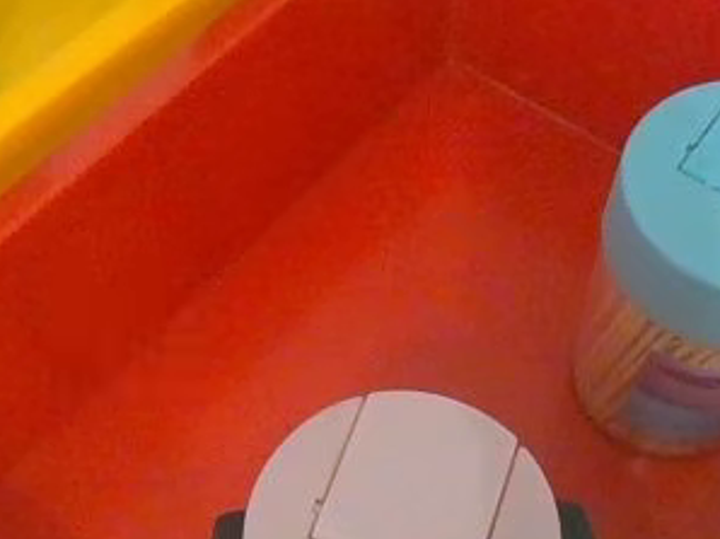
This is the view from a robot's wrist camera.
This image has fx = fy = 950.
estimated depth of the spot at pixel (165, 368) = 25.3 centimetres
more distant of the spot at pixel (407, 271) / the spot at pixel (709, 238) = the spot at pixel (407, 271)
range to the spot at pixel (54, 122) = 21.6 centimetres
the spot at pixel (612, 10) farther than the spot at pixel (93, 180) by = 3.7 centimetres
3D distance between the spot at pixel (709, 238) and the spot at pixel (407, 271) = 10.9 centimetres
sensor-to-spot at pixel (235, 291) distance = 26.5 centimetres
